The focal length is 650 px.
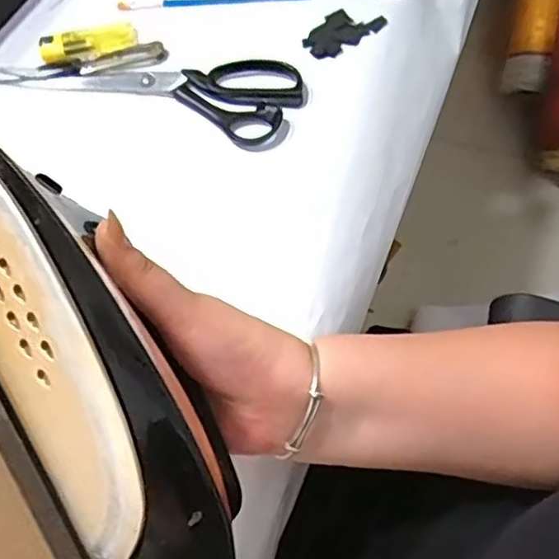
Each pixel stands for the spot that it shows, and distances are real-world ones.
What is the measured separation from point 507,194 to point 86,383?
1256 millimetres

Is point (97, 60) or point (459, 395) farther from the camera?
point (97, 60)

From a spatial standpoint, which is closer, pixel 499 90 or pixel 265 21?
pixel 265 21

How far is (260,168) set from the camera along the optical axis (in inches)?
19.96

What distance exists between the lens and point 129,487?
0.21 meters

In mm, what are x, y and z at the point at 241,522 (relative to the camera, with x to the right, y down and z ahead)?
(-23, 149, 390)

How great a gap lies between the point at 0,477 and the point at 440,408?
0.24 metres

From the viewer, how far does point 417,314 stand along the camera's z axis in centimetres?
120.9

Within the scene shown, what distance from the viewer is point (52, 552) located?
0.21 meters

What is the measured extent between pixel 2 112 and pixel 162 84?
0.13m

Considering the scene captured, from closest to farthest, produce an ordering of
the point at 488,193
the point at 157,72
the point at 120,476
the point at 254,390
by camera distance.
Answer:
the point at 120,476 → the point at 254,390 → the point at 157,72 → the point at 488,193

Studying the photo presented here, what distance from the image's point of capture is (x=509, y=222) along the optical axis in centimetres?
131.8

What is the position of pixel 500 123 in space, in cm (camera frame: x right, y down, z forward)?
(45.1, -31.7, 134.6)

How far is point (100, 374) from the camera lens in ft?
0.70

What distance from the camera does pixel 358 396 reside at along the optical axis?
35.0 centimetres

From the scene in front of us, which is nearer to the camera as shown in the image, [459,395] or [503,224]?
[459,395]

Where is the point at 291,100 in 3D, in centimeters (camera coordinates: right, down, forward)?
(1.0, -14.0, 52.8)

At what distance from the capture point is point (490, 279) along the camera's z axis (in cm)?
130.0

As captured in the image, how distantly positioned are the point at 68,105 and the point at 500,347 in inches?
15.20

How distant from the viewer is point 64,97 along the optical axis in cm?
54.9

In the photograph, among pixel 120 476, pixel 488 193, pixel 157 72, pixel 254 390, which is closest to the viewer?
pixel 120 476

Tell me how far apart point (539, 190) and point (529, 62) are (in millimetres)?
254

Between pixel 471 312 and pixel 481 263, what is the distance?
0.371 feet
